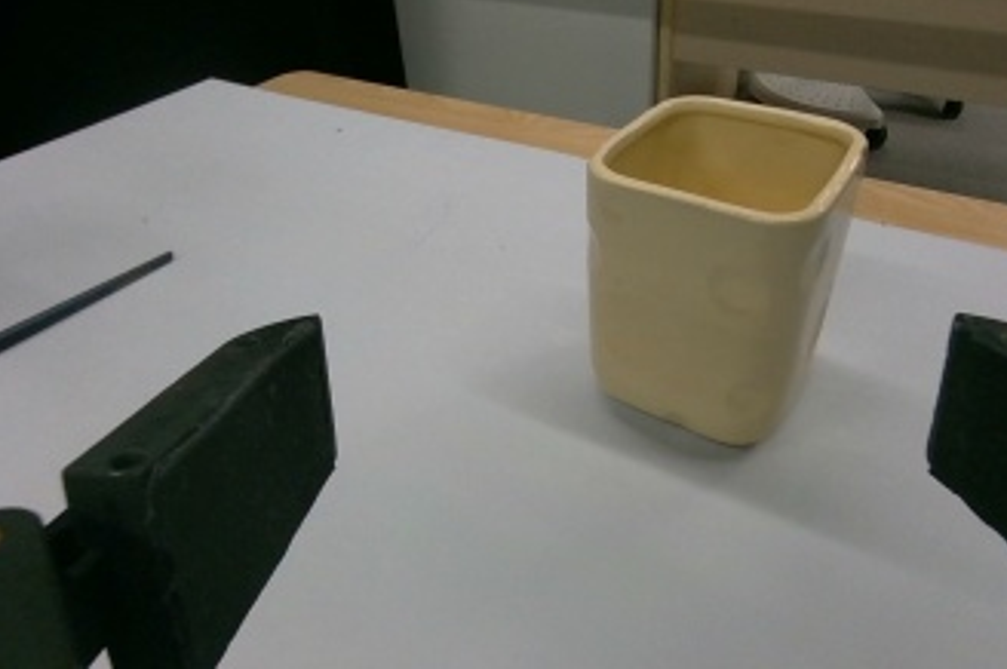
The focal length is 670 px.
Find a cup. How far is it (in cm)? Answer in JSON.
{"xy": [719, 262], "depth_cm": 21.0}
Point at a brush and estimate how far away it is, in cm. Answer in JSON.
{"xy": [41, 320], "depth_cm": 34.2}
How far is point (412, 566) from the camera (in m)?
0.23
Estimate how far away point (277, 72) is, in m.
1.43
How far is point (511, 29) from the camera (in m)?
1.60
